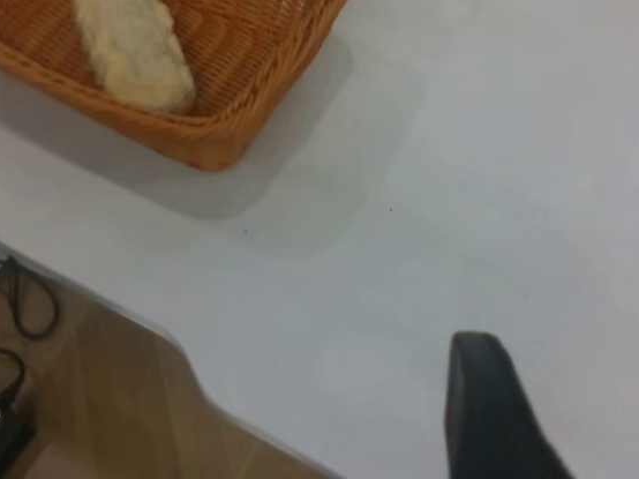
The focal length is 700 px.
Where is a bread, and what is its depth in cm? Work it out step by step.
Location: (132, 38)
Opposite edges: (88, 57), (173, 28)
Size in the image = √((173 − 88)² + (57 − 28)²) = 90 px
True size ≈ 6.3 cm
Depth = focal length × true size / size in the image = 700 × 6.3 / 90 = 49.0 cm
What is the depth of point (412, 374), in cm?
42.9
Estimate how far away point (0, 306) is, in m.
1.28
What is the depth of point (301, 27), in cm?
44.8
